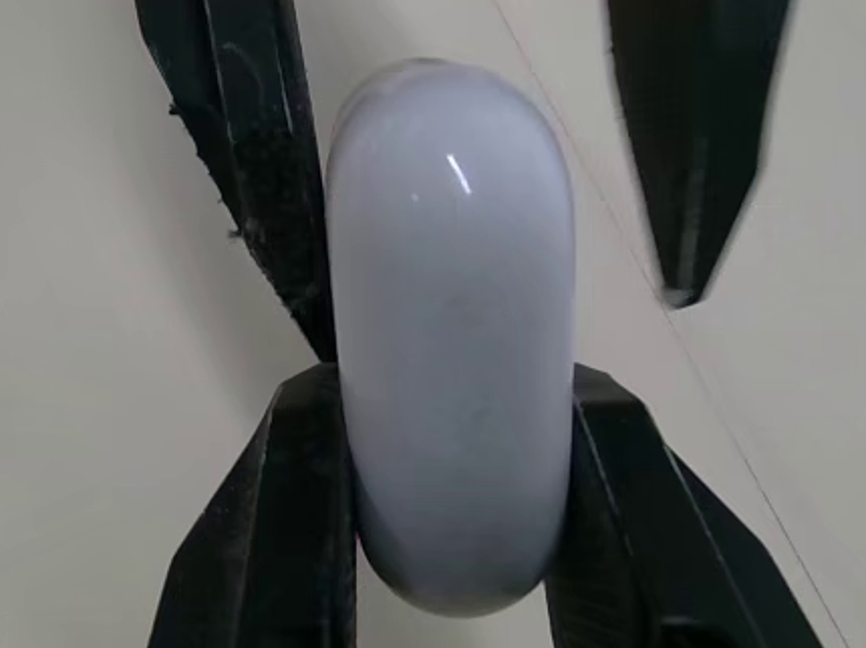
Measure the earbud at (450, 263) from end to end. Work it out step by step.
Physical span: about 5.0 cm
Endpoints: (450, 65), (450, 614)
Apparent span = 614 - 65 = 549 px
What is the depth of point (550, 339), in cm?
6.7
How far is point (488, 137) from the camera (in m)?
0.065
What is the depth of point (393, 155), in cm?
6.5
